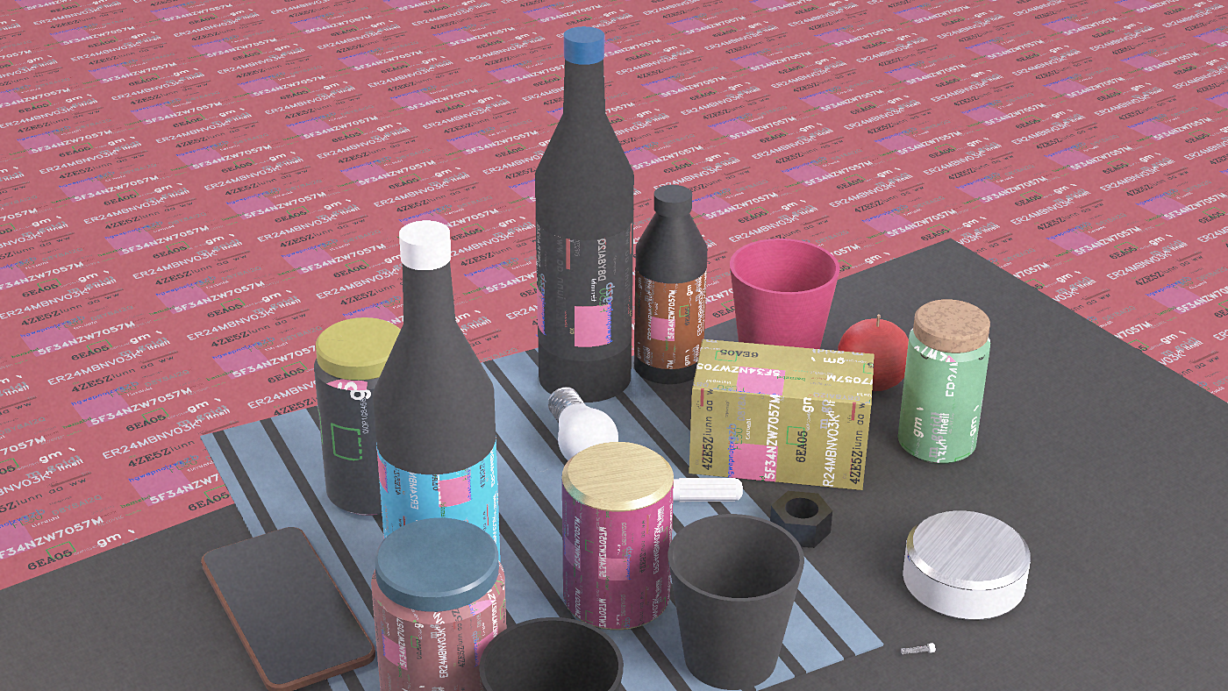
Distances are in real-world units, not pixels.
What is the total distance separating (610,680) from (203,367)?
2162 millimetres

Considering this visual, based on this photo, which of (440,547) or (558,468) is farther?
(558,468)

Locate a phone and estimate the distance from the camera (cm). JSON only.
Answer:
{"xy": [287, 609], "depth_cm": 123.4}

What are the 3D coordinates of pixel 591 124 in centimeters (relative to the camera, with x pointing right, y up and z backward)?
(-1.7, 16.4, -134.9)

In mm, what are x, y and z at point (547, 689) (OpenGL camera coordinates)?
(-41, -214, -1129)

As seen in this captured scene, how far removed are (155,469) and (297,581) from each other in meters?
1.706

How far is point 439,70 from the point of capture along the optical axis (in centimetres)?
416.9

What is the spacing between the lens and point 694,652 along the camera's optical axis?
117.6cm

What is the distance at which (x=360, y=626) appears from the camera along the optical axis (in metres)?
1.221

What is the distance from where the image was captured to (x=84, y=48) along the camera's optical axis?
13.973 ft

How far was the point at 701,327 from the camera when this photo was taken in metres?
1.472

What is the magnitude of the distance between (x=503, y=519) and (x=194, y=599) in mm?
227

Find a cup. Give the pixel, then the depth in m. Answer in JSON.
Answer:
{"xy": [733, 569], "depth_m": 1.212}

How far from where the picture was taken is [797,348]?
138.2 cm

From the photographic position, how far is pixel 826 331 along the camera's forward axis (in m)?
1.554

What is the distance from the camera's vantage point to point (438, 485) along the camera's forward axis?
3.716 ft

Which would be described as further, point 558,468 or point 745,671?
point 558,468

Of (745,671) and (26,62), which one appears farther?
(26,62)

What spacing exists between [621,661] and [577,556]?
0.138m
